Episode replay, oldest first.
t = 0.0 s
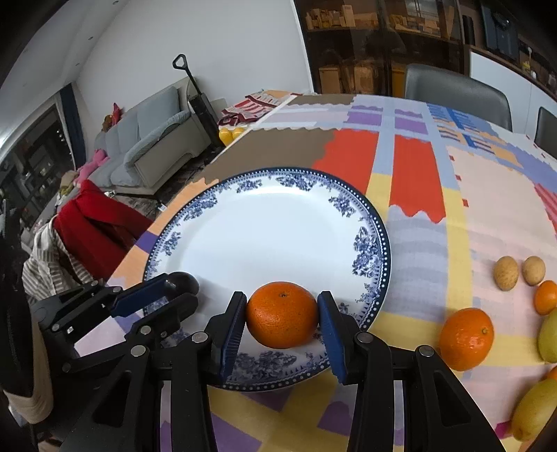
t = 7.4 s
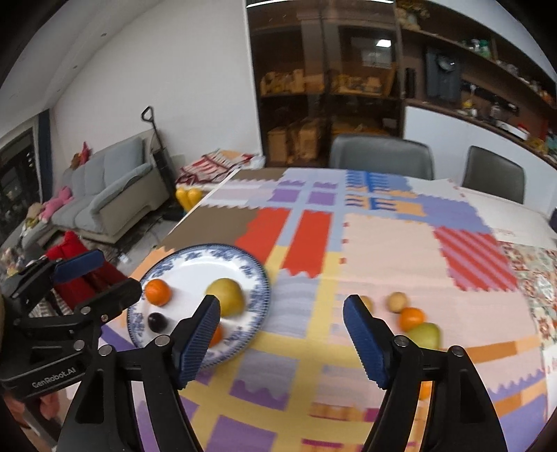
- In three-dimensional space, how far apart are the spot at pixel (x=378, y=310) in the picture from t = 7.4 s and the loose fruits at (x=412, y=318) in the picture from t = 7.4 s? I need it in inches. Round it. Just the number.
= 2
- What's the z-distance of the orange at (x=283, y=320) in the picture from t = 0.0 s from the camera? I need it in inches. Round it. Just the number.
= 4
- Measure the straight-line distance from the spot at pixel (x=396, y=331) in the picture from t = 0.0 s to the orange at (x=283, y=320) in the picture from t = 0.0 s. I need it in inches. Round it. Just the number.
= 3
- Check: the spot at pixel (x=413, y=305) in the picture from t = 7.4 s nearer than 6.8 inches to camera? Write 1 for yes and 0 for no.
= 0
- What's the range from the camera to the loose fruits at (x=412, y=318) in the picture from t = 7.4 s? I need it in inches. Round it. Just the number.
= 8
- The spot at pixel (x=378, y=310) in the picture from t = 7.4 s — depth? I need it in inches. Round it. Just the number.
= 10
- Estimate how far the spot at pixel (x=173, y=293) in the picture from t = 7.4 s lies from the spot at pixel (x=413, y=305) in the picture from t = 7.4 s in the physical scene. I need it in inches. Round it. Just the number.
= 13
